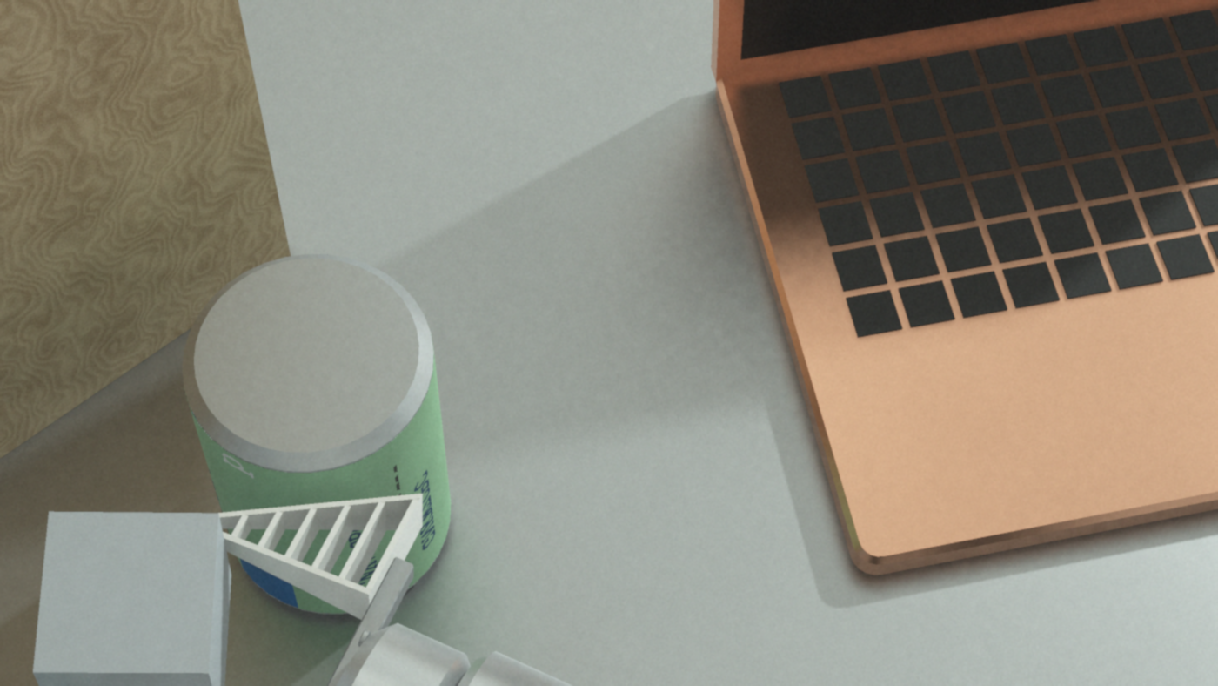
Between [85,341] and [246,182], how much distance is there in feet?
0.248

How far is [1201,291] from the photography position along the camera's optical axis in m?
0.799

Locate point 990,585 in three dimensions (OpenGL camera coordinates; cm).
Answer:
(12.6, -8.0, -75.5)

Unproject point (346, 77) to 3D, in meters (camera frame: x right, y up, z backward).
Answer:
(-0.099, 0.100, -0.857)

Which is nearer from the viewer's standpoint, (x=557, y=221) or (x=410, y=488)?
(x=410, y=488)

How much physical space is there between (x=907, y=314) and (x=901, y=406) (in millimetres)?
36

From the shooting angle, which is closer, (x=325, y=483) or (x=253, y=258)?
(x=325, y=483)

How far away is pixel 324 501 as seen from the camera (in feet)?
2.204

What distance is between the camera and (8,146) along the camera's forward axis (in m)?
0.662

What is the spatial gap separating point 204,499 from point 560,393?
0.414 ft

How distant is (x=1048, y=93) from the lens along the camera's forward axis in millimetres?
840

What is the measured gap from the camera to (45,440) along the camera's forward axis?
77.8 cm

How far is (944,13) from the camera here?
2.758 ft

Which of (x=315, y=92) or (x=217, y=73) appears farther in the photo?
(x=315, y=92)

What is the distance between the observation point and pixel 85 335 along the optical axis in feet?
2.488

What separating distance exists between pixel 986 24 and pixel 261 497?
0.343 meters

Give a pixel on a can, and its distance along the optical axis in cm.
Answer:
(318, 403), 66.1 cm

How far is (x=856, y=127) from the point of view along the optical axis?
832 millimetres
